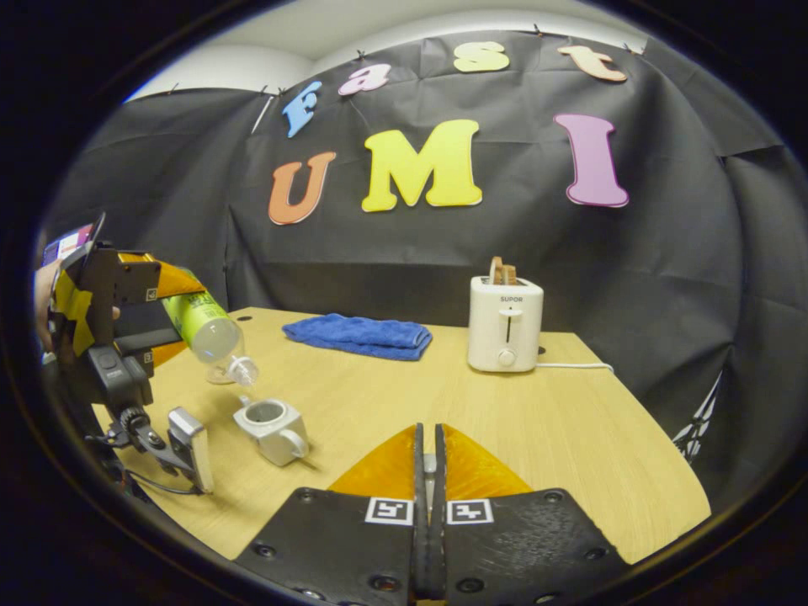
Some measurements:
(1) 7 cm wide hole, the white toaster at column 506, row 325 pass or not
Return a boolean.
Solution: False
(2) In this image, which is closer: the white teapot at column 272, row 429 or the folded blue cloth at column 358, row 335?
Solution: The white teapot
